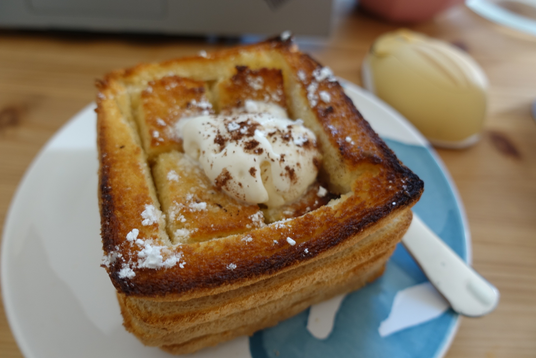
- I'm trying to tell which is farther from the camera, the scoop of ice cream at (254, 155) or the surface at (387, 289). Answer in a sentence.
- The surface at (387, 289) is the farther one.
- Please compute the straight-line distance between the cut bread cube at (199, 202) and the surface at (188, 274). Use inches. Tell me briefly.
- Roughly 1.1 in.
- What's the spatial distance between the scoop of ice cream at (254, 155) and the honey butter toast at (238, 193) in inches? Tell me briefly.
- Roughly 0.6 in in a straight line.
- Work out how far the cut bread cube at (199, 202) is from the camera's viewpoint. Use inches. Tell me briefly.
- About 6.6 in from the camera.
- Length of the straight line joining the surface at (150, 266) and the surface at (149, 244) in inches? Answer in a sentence.
- That's roughly 0.3 in.
- What's the camera's distance to the surface at (150, 266) in inches? Tell me briefly.
- Maybe 5.9 in.
- At what distance from the camera does the honey butter toast appear in inches? Answer in a sentence.
- The honey butter toast sits about 6.6 in away.
- Would you say the surface at (188, 274) sits under 3 in away from the camera?
- No
